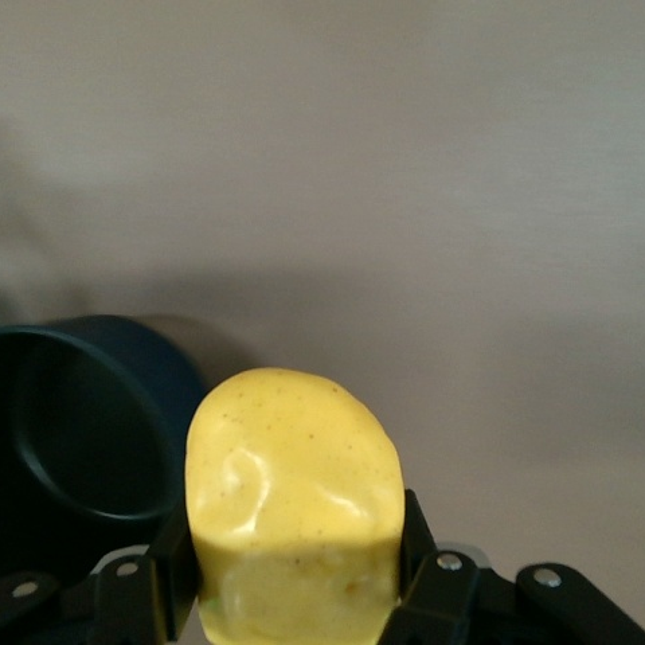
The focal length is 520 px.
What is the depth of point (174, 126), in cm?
32.7
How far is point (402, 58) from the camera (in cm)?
30.4
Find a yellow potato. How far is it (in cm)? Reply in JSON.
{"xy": [294, 504], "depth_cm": 12.3}
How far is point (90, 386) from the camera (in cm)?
35.1
